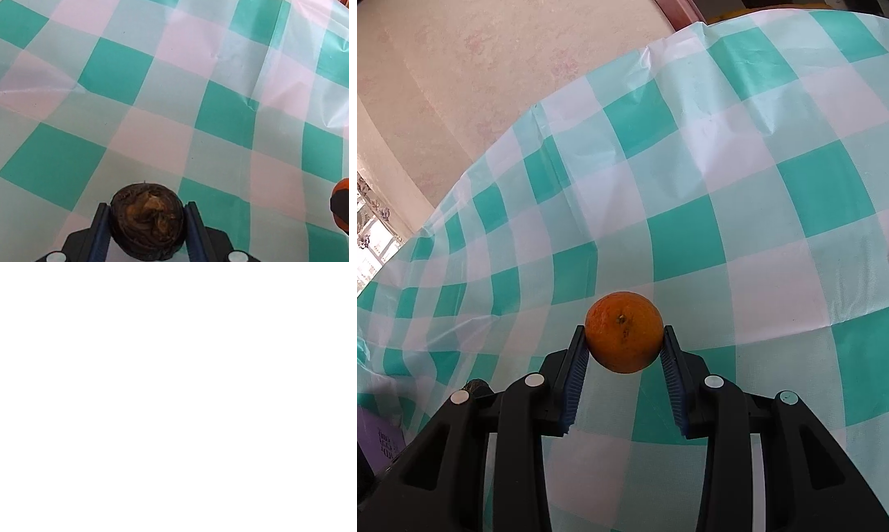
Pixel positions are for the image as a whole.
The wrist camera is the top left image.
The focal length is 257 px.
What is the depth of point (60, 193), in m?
0.151
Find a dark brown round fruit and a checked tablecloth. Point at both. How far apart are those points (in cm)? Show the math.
Dark brown round fruit: at (147, 226), depth ≈ 10.6 cm
Checked tablecloth: at (66, 81), depth ≈ 21.6 cm
Offset in the image plane ≈ 11.7 cm
Depth offset = 21.6 - 10.6 = 11.0 cm
Distance = √(offset in the image plane² + depth offset²) = √(11.7² + 11.0²) = 16.1 cm
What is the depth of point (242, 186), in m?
0.191
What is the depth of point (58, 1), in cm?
22.6
